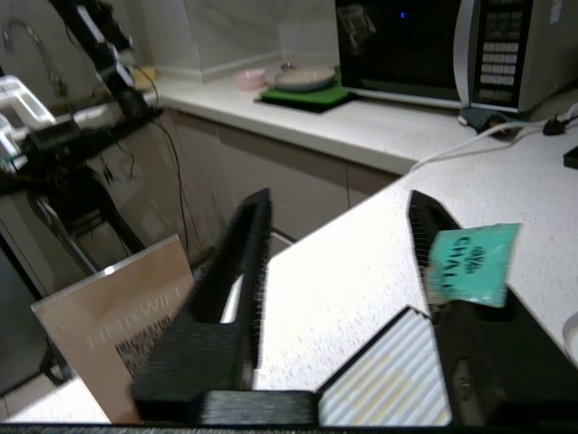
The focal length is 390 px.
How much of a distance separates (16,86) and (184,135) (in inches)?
21.37

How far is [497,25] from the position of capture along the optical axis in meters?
0.712

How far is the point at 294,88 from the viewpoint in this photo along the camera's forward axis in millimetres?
1148

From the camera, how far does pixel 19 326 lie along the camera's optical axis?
1.421 metres

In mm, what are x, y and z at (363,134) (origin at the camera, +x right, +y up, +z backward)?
(163, 179, -855)

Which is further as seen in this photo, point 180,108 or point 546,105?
point 180,108

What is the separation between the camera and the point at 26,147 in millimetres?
983

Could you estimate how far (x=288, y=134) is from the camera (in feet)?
3.231

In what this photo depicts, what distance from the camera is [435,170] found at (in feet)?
2.192

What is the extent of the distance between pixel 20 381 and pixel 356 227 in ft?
5.086

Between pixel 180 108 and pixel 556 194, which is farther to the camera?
pixel 180 108

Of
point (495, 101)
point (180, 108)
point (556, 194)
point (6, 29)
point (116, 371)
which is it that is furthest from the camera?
point (6, 29)

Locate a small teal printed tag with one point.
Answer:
(472, 262)

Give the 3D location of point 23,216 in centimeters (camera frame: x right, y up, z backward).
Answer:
(-90.2, 0.2, -137.4)

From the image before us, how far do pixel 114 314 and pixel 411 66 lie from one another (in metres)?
0.840

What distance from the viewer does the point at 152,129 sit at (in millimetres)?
1508

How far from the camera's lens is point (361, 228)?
551 millimetres

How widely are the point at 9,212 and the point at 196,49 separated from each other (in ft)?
2.826
